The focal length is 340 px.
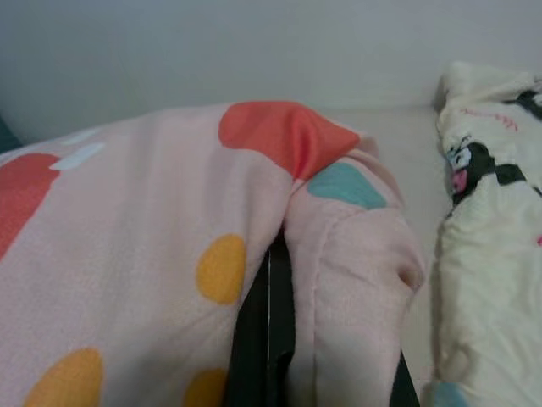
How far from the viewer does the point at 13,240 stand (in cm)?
7.7

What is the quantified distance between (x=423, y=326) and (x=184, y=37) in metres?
0.77

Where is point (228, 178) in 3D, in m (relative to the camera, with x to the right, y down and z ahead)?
(-0.012, -0.005, 0.091)

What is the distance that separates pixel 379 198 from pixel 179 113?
7.8cm

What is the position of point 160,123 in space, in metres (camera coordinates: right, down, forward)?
(-0.039, -0.026, 0.118)

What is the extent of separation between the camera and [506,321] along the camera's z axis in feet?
1.17

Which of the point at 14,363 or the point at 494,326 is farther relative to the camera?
the point at 494,326

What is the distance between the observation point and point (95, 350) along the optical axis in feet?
0.20

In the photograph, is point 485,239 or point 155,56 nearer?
point 485,239

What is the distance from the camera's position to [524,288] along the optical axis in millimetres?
388

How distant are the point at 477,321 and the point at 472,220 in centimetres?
16.6

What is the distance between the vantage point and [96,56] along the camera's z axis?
0.83m

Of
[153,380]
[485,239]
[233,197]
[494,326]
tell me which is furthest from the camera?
[485,239]

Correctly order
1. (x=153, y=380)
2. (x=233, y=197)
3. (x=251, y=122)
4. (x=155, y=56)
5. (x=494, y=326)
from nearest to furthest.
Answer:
(x=153, y=380), (x=233, y=197), (x=251, y=122), (x=494, y=326), (x=155, y=56)

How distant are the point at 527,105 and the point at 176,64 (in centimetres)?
80.9

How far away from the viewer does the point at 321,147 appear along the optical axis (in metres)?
0.10

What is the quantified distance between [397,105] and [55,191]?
35.87 inches

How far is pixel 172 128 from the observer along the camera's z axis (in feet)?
0.38

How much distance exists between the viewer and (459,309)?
37.5 centimetres

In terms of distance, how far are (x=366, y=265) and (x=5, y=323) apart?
0.07 meters

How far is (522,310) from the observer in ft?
1.20

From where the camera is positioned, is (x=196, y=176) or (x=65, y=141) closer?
(x=196, y=176)

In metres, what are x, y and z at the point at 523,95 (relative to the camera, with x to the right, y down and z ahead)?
(0.572, -0.232, 0.777)
